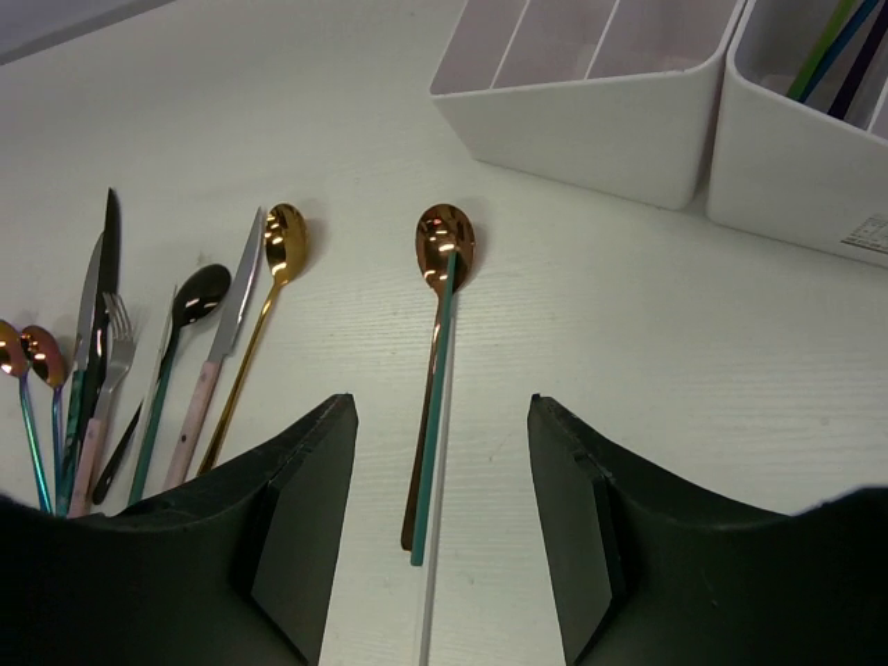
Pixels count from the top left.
depth from camera for the copper spoon at column 45, row 354 -> 442mm
depth from camera for the gold spoon at column 285, row 225 -> 370mm
In which lateral direction, left or right, does the gold spoon at column 285, row 225 sit relative to the gripper? -> left
What side-to-side motion aligns the claw with the copper spoon at column 45, row 354? -> 324mm to the left
